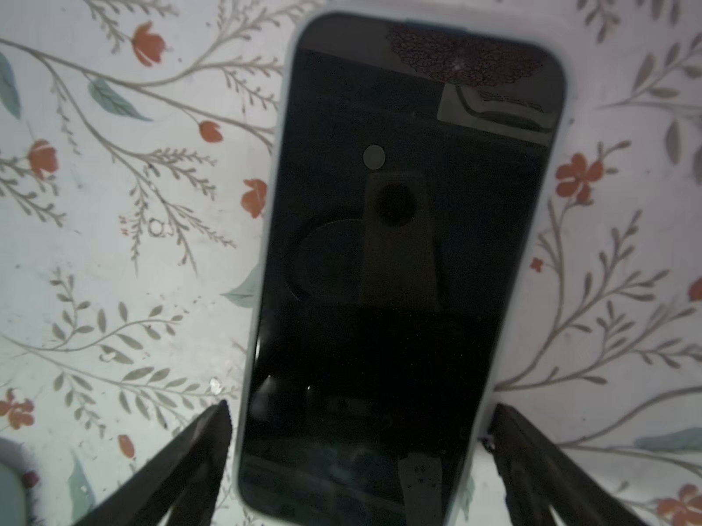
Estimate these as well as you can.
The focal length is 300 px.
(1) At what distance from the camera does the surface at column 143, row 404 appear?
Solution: 11.5 cm
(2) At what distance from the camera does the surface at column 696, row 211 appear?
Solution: 7.9 cm
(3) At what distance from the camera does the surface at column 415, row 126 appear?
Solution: 7.6 cm
